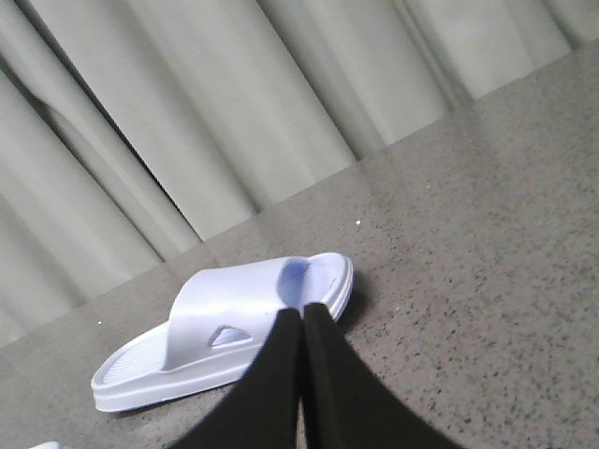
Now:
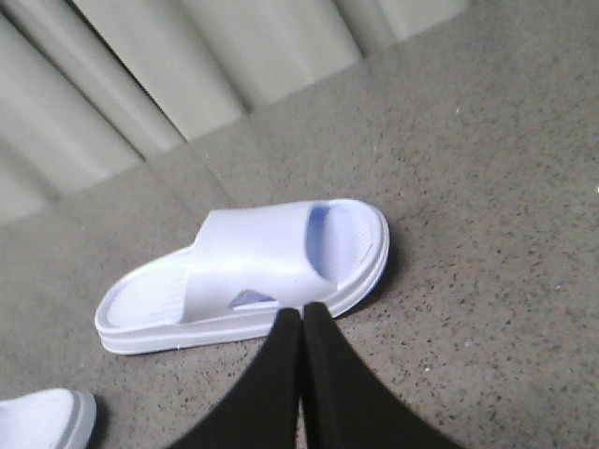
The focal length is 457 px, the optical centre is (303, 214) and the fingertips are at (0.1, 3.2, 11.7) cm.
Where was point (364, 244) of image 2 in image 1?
[331, 281]
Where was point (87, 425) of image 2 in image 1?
out of view
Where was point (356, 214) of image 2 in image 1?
[328, 263]
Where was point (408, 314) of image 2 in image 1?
[369, 341]
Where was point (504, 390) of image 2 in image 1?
[444, 384]
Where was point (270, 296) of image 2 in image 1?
[245, 332]
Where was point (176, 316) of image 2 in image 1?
[161, 364]
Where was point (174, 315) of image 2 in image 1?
[160, 365]
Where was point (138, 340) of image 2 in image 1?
[126, 394]
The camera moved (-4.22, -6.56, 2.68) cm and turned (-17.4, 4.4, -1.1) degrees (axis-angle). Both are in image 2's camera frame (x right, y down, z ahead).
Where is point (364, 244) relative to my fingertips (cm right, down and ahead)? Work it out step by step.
In image 1: (331, 281)
Lens distortion: small
Without the rotation = (331, 281) rotated by (17.4, -4.4, 1.1) degrees = (296, 141)
Disparity in y = 141 - 244 = -103 px
Pixels from centre = 141 - 214 = -73 px
Depth = (focal length × move down - pixels from centre × move ahead) / disparity = (457 × (-6.56) - (-73) × 2.68) / (-103) = (-2997.92 - (-195.64)) / (-103) = -2802.28 / (-103) = 27.2 cm
Right of the camera = (x - centre x) × depth / focal length = (364 - 303) × 27.2 / 457 = 3.6 cm
Down from the camera = (y - centre y) × depth / focal length = (244 - 214) × 27.2 / 457 = 1.8 cm
Offset = (right, down, depth) - fingertips = (3.6, 1.8, 27.2) - (0.1, 3.2, 11.7) = (3.5, -1.4, 15.5) cm
If I closed now, would that point be between the fingertips? no
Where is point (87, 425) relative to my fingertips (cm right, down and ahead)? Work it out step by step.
In image 1: out of view, so can't triangulate
Depth by eye ≈ 30.0 cm
Right of the camera ≈ -14.0 cm
Down from the camera ≈ 13.7 cm
Offset = (right, down, depth) - fingertips = (-14.0, 13.7, 30.0) - (0.1, 3.2, 11.7) = (-14.1, 10.5, 18.3) cm
If I closed now, would that point be between the fingertips? no
